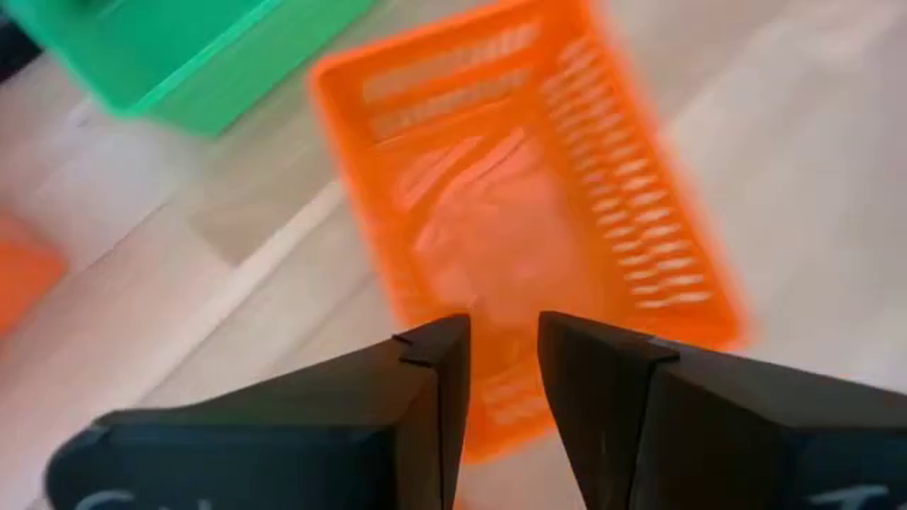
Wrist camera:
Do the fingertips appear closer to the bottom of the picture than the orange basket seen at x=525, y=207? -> Yes.
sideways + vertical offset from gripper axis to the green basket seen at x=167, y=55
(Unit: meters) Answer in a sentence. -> The sideways and vertical offset from the gripper's axis to the green basket seen at x=167, y=55 is 0.155 m to the left and 0.073 m up.
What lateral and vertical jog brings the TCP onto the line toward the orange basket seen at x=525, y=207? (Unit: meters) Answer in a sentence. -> Go 0.022 m to the right and 0.003 m up.
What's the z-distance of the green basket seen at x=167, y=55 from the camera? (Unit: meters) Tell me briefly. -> Somewhere near 0.226 m.
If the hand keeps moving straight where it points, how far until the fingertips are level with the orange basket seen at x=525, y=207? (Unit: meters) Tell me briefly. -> Approximately 0.122 m.
